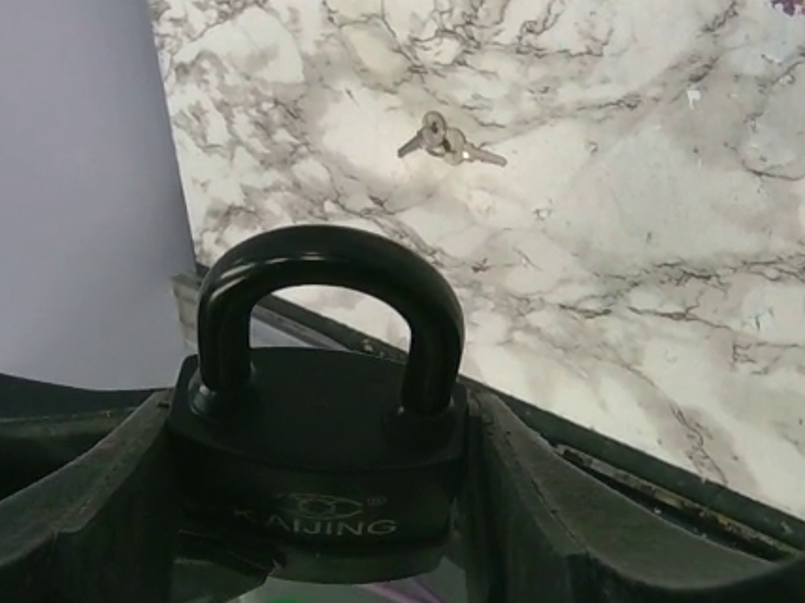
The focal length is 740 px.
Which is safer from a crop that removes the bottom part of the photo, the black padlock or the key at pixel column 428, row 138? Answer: the key
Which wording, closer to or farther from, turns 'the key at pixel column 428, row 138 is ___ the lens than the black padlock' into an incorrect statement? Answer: closer to
